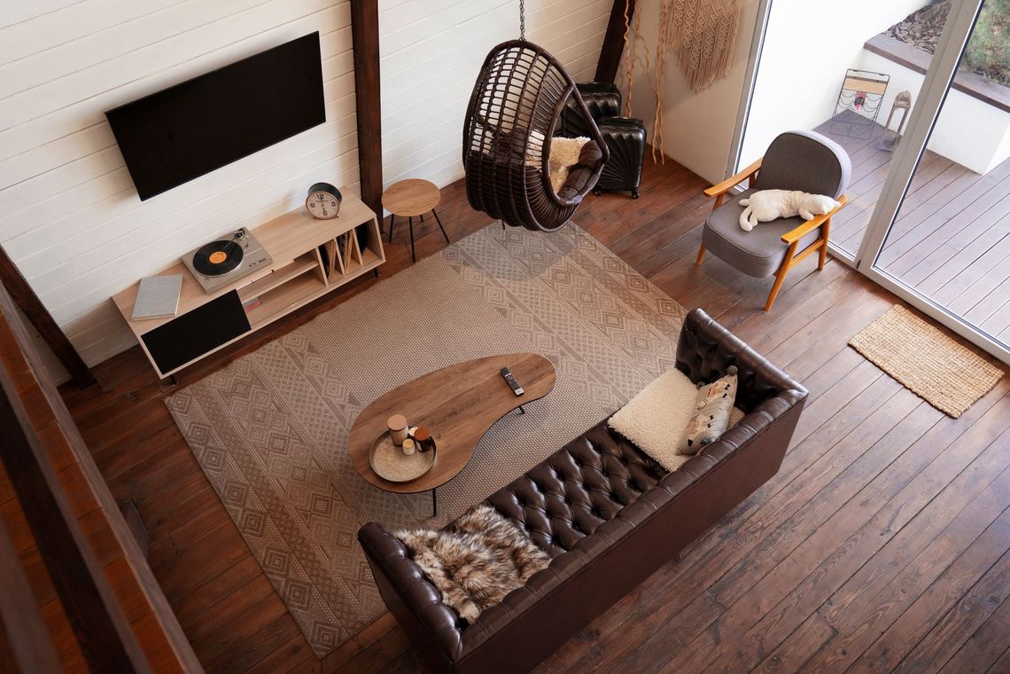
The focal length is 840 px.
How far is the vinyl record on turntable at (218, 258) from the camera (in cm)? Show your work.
Endpoints: (192, 266), (243, 249)
Real size ≈ 30.3 cm
Apparent size = √((243 - 192)² + (266 - 249)²) = 54 px
Distance = focal length × real size / apparent size = 840 × 30.3 / 54 = 471.3 cm
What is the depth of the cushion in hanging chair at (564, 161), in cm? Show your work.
Endpoints: (585, 137), (554, 193)
Real size ≈ 40.8 cm
Apparent size = √((585 - 554)² + (193 - 137)²) = 64 px
Distance = focal length × real size / apparent size = 840 × 40.8 / 64 = 535.5 cm
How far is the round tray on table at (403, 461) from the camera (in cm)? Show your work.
Endpoints: (370, 449), (432, 467)
Real size ≈ 31.1 cm
Apparent size = √((432 - 370)² + (467 - 449)²) = 65 px
Distance = focal length × real size / apparent size = 840 × 31.1 / 65 = 401.9 cm
